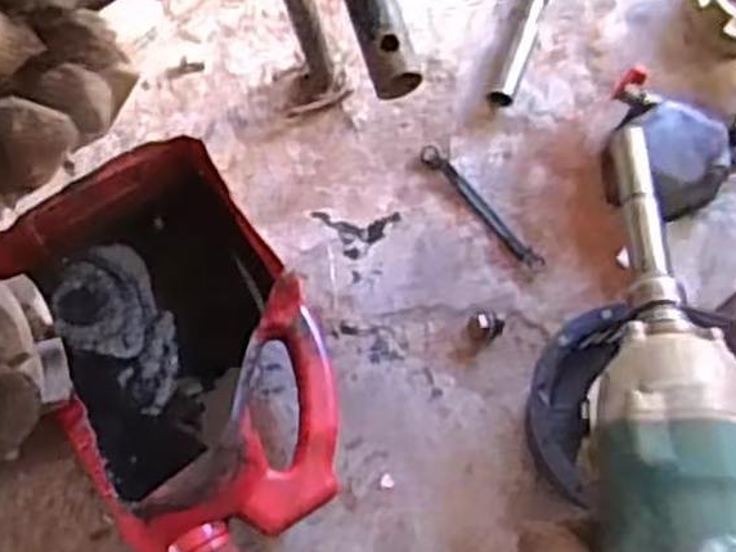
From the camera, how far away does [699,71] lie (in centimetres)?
84.6

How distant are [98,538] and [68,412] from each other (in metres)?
0.112

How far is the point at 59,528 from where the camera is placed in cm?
65.2

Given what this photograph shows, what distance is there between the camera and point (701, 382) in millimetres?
350

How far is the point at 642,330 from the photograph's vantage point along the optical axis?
14.88 inches

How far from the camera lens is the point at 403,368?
2.411 feet

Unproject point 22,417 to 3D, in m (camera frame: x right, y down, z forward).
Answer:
(-0.225, 0.091, 0.555)

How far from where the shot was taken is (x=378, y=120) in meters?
0.809

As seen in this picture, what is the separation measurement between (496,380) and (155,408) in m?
0.273

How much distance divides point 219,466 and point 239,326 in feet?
0.442

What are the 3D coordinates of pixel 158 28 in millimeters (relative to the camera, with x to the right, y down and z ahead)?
(-187, -214, 810)

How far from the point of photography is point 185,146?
0.692 metres

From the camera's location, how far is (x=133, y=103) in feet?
2.558

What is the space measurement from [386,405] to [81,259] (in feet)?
0.880

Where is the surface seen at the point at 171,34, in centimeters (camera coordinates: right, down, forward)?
(-17.5, -20.9, 80.9)

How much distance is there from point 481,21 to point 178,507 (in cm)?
50.2

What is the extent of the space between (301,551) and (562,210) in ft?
1.162

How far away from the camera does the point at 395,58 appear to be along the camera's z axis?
422 mm
